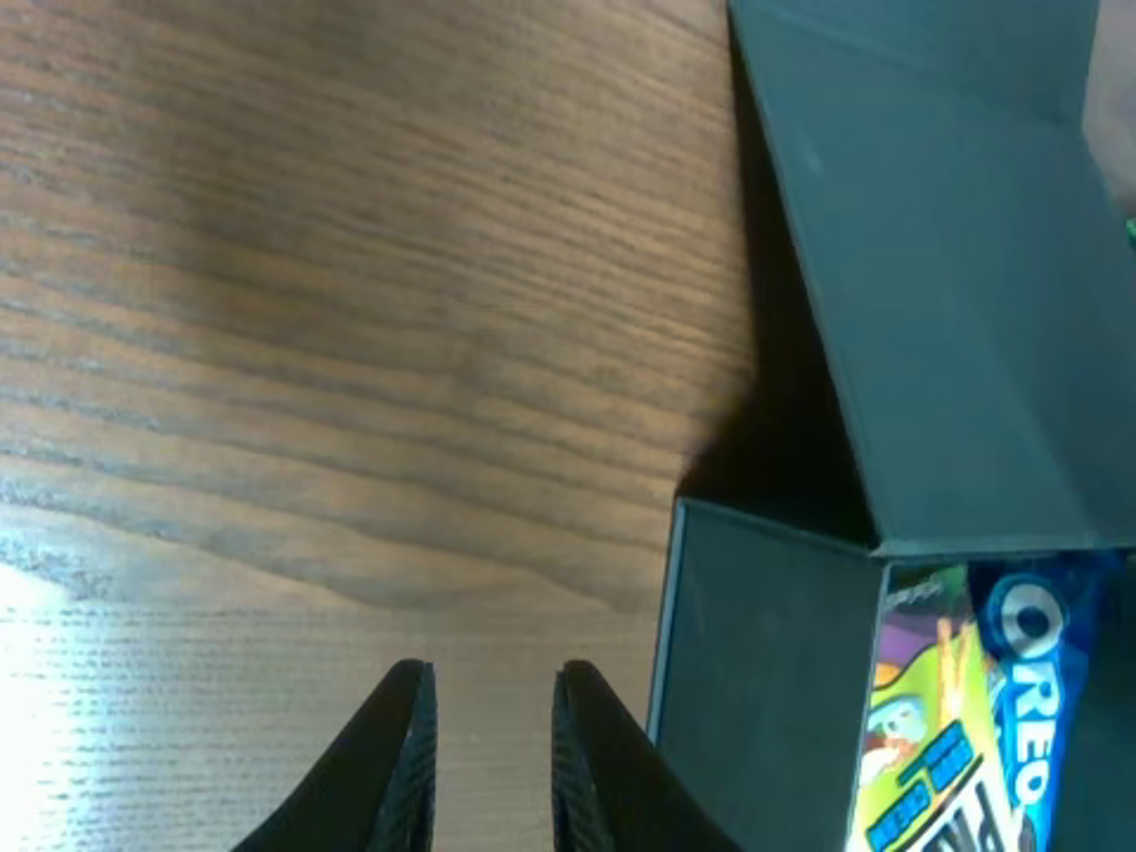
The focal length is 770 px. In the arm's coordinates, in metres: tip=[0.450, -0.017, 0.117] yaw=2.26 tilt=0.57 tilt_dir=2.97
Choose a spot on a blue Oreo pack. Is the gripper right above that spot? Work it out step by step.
Blue Oreo pack: pixel (1033, 592)
Going straight down, the gripper lands at: (279, 511)
Offset right in the picture ≈ 0.286 m
Offset up in the picture ≈ -0.049 m
Picture right, in the arm's axes = (cos(yaw), sin(yaw)) = (cos(2.26), sin(2.26)) = (-0.636, 0.772)
Picture up, in the arm's axes = (-sin(yaw), cos(yaw)) = (-0.772, -0.636)
Move = offset right × picture right + offset up × picture up = 0.286 × (-0.636, 0.772) + (-0.049) × (-0.772, -0.636) = (-0.144, 0.252) m
New position = tip + move = (0.450, -0.017) + (-0.144, 0.252) = (0.306, 0.235) m
Length of the move = √((-0.144)² + 0.252²) = 0.290 m
Lined up (within 0.02 m)? 0.290 ≥ 0.02, so no
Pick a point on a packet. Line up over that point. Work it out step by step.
Packet: pixel (933, 801)
Going straight down, the gripper lands at: (279, 511)
Offset right in the picture ≈ 0.237 m
Offset up in the picture ≈ -0.125 m
Picture right, in the arm's axes = (cos(yaw), sin(yaw)) = (cos(2.26), sin(2.26)) = (-0.636, 0.772)
Picture up, in the arm's axes = (-sin(yaw), cos(yaw)) = (-0.772, -0.636)
Move = offset right × picture right + offset up × picture up = 0.237 × (-0.636, 0.772) + (-0.125) × (-0.772, -0.636) = (-0.054, 0.262) m
New position = tip + move = (0.450, -0.017) + (-0.054, 0.262) = (0.396, 0.245) m
Length of the move = √((-0.054)² + 0.262²) = 0.268 m
Lined up to begin with (within 0.02 m)? 0.268 ≥ 0.02, so no
